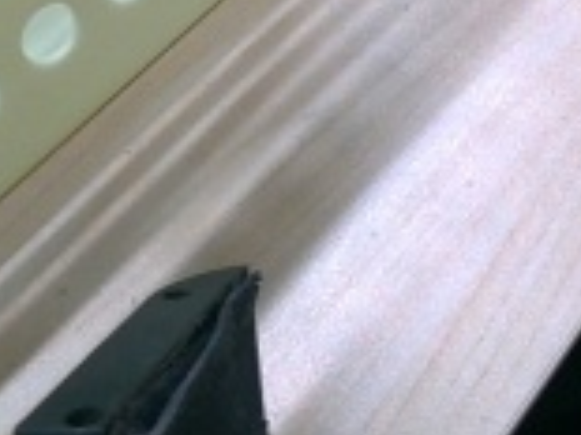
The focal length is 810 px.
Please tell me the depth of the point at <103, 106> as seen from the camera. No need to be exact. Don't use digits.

fourteen centimetres

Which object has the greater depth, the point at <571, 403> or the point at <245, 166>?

the point at <571, 403>

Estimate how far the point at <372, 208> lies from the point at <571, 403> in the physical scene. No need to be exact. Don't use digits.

thirteen centimetres

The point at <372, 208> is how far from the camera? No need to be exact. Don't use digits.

thirteen centimetres

